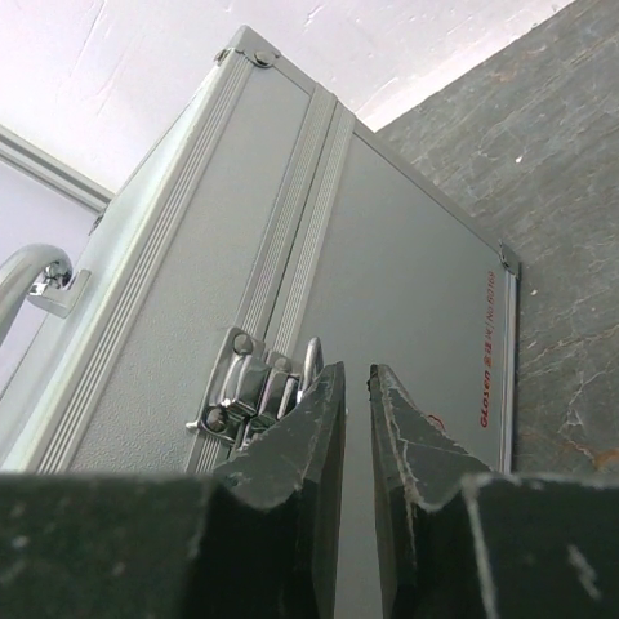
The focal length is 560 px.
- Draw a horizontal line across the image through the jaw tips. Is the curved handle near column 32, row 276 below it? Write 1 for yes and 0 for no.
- 0.
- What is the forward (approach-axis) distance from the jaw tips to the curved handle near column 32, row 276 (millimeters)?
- Roughly 29 millimeters.
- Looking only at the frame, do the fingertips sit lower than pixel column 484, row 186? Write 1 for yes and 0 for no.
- 1.
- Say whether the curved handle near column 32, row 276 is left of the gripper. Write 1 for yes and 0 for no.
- 1
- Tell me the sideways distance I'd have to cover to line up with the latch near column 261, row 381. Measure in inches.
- Left: 1.0 inches.
